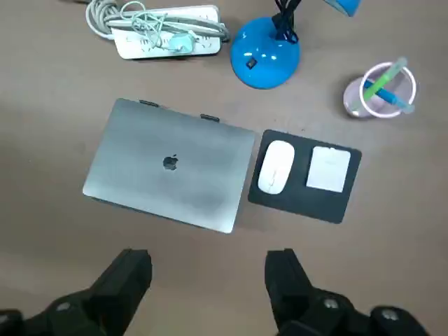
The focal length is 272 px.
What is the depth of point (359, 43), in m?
0.53
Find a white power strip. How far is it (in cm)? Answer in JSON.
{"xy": [164, 35], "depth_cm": 49.2}
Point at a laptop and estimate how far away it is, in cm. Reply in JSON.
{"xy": [172, 164], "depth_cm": 53.9}
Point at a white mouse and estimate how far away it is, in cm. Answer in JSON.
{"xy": [275, 166], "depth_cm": 55.2}
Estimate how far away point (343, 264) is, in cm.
58.9
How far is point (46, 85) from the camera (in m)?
0.61
